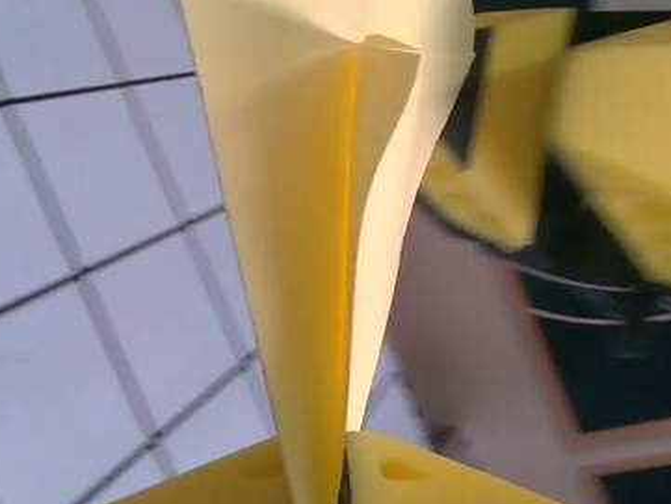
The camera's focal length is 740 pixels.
Which of these two is further from the camera: pixel (x=658, y=192), pixel (x=435, y=240)?
pixel (x=435, y=240)
Tell me how far into the scene pixel (x=450, y=326) sits, measured from the camera.
about 29.2 inches
does the camera sit more than 7 inches from pixel (x=88, y=437)
Write 1 for yes and 0 for no.
1
